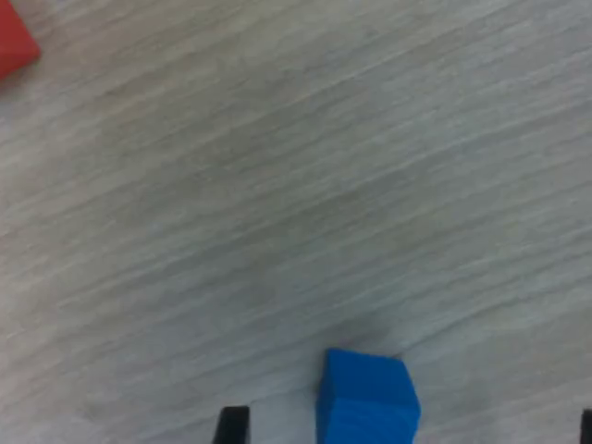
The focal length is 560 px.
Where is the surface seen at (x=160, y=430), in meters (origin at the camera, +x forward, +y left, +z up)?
(0.192, 0.045, -0.070)

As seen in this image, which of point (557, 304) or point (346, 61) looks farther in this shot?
point (557, 304)

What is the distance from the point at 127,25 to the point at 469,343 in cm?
13.9

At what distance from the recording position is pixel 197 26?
0.153m

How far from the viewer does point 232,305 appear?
0.178 m

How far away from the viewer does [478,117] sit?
0.526 ft

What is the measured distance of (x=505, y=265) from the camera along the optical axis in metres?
0.174

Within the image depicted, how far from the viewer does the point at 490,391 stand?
0.188m

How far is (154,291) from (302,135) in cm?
6.7

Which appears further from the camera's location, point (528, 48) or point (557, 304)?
point (557, 304)

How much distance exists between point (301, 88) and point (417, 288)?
0.233ft

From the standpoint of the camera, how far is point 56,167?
0.165 metres

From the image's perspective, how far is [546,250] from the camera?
0.566 feet

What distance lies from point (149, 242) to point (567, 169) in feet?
0.410

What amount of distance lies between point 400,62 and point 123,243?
9.7cm

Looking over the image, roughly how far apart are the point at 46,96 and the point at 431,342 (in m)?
0.137

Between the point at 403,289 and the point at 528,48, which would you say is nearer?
the point at 528,48

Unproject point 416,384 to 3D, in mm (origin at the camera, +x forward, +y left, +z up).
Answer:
(187, -40, -53)

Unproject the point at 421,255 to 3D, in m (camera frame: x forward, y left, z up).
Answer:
(0.173, -0.039, -0.010)

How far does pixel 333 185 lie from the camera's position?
0.166m

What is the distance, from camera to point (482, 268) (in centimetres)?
17.4
